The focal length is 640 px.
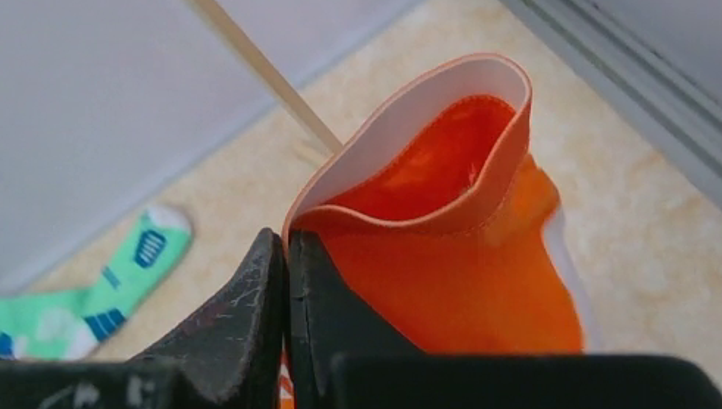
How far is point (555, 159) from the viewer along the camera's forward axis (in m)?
0.60

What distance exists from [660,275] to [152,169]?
1.986 feet

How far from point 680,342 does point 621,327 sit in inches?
1.58

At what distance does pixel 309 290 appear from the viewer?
10.4 cm

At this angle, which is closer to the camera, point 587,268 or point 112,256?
point 587,268

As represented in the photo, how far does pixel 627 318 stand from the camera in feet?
1.68

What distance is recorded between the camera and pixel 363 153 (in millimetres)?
146

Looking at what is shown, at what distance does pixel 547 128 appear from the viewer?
0.61 m

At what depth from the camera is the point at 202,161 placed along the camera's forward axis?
81.1 cm

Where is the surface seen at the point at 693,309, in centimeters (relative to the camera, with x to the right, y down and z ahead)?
(24.5, 7.7, 49.6)

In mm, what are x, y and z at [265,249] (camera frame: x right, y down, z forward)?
(-19, 9, 125)

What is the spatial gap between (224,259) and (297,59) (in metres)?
0.27

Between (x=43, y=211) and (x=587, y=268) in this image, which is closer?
(x=587, y=268)

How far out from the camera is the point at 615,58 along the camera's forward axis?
0.63 metres

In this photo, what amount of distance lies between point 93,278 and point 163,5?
1.199ft

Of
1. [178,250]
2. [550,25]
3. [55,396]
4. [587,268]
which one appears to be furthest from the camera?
[178,250]

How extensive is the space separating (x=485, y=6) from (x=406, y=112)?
2.026ft

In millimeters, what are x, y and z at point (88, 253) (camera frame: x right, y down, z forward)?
(-365, 66, 831)

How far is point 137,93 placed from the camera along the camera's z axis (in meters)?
0.74

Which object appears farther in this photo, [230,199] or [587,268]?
[230,199]

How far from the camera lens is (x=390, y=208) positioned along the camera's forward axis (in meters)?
0.15

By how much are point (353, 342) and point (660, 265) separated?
0.49m

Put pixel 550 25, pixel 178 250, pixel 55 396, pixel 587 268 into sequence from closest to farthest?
pixel 55 396 → pixel 587 268 → pixel 550 25 → pixel 178 250
